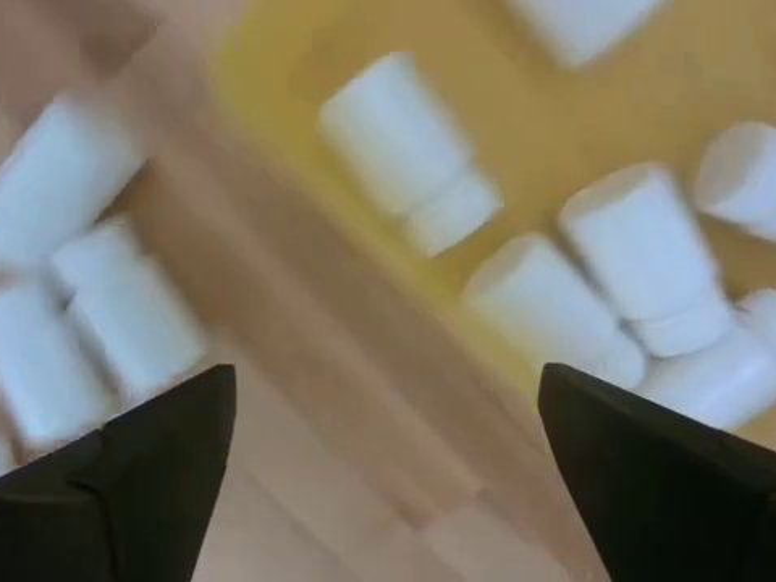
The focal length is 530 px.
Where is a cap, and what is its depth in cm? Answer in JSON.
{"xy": [455, 212], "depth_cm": 19.5}
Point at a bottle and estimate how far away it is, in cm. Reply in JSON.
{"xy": [529, 293], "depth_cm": 19.8}
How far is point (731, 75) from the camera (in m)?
0.209
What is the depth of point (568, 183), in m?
0.224
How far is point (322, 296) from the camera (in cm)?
24.6
